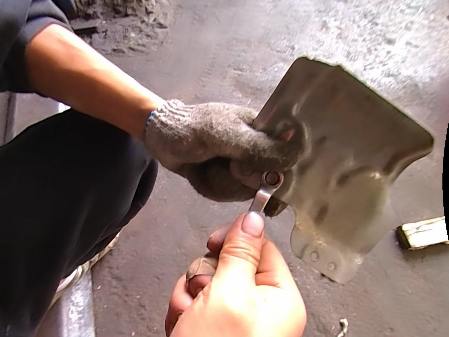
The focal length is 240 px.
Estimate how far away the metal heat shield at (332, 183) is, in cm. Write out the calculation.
Endpoints: (395, 105), (294, 254)
Real size ≈ 13.0 cm
Size in pixels = sqrt((395 - 294)^2 + (254 - 105)^2) = 180 px
Distance from the camera = focal length * real size / size in pixels = 240 * 13.0 / 180 = 17.3 cm
